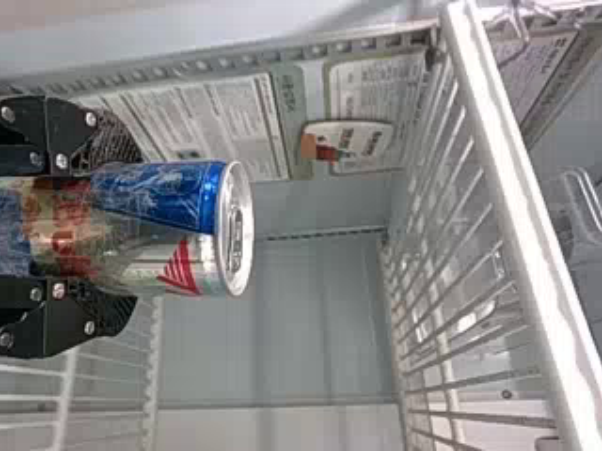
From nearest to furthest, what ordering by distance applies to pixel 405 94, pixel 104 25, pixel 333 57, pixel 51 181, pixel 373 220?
1. pixel 51 181
2. pixel 104 25
3. pixel 333 57
4. pixel 405 94
5. pixel 373 220

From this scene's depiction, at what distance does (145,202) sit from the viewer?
131mm

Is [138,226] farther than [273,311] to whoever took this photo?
No

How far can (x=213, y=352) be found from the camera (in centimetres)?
48.1

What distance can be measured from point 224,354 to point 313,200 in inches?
8.49

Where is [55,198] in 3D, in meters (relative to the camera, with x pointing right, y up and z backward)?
(-0.086, 0.009, -0.135)

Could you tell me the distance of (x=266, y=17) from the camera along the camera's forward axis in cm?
22.2

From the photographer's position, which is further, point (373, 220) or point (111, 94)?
point (373, 220)

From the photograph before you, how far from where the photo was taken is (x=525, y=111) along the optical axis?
1.029 feet

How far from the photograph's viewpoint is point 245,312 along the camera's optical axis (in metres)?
0.497

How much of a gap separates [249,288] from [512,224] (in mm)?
395

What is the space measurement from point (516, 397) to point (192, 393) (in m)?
0.345

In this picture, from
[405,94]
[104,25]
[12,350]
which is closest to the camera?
[12,350]

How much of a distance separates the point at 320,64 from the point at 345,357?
1.096ft

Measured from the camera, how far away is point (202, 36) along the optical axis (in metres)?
0.229

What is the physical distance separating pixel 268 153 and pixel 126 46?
0.138 metres

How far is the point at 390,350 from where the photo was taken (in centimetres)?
46.8

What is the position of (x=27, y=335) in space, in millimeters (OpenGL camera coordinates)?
(-81, -33, -114)

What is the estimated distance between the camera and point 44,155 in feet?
0.410

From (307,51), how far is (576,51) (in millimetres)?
165

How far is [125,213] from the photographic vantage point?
0.435 ft

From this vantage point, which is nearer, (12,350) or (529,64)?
(12,350)

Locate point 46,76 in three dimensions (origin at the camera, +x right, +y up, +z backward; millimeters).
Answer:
(-161, 95, -244)
